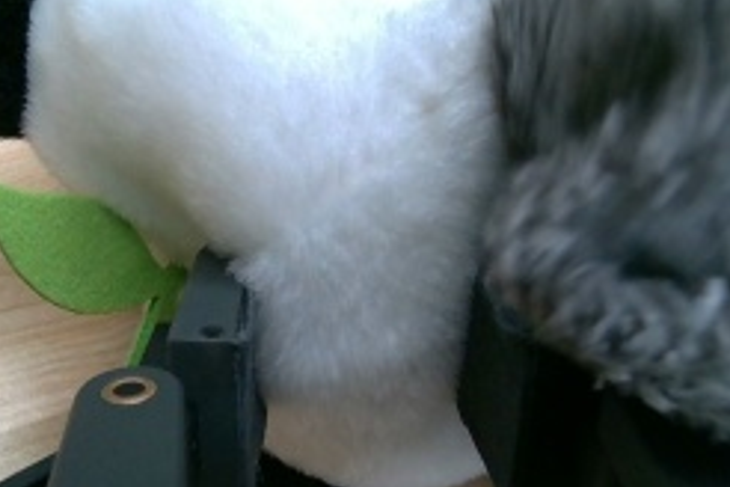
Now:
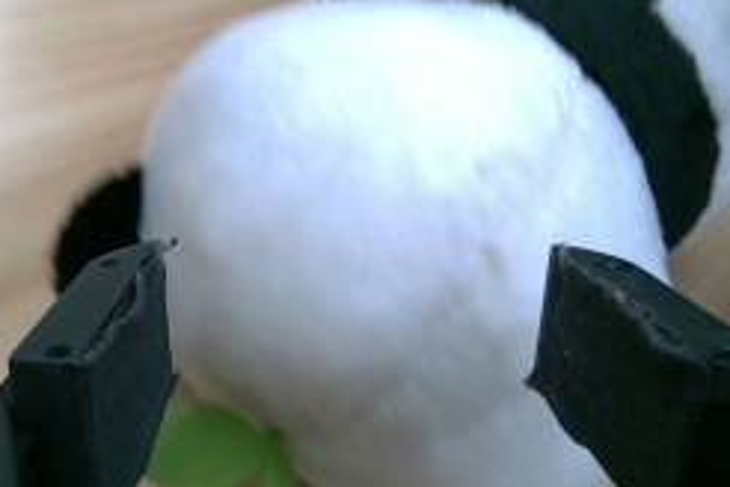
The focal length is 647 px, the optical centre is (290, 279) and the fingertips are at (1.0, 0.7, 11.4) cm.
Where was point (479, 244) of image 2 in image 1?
[424, 77]
